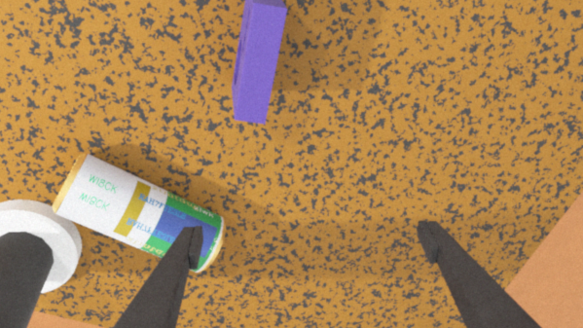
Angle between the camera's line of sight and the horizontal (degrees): 61
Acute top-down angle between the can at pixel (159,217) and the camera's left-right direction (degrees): 34
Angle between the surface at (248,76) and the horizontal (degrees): 0
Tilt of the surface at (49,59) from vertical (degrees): 90
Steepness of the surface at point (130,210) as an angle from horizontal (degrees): 31
